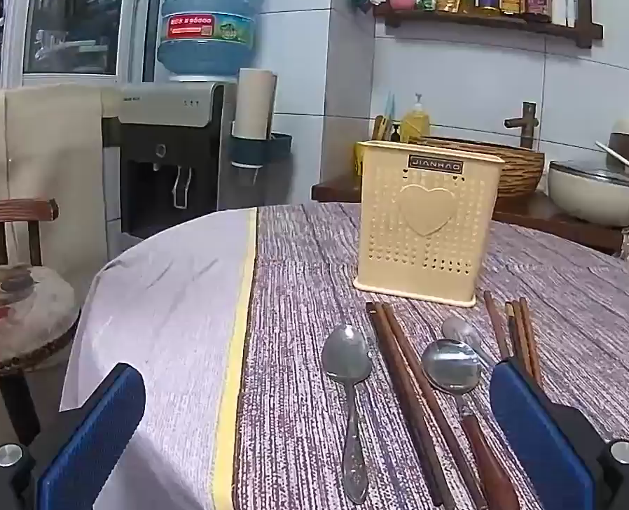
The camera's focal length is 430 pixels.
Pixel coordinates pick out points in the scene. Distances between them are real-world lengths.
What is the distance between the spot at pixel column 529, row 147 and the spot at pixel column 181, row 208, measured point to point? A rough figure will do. 40 inches.
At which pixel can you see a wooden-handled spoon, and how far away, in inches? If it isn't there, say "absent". column 462, row 401, 11 inches
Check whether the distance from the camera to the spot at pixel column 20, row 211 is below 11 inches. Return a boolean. False
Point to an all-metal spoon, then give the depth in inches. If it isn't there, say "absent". column 349, row 401, 11 inches
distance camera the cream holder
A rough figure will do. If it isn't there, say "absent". 16 inches.
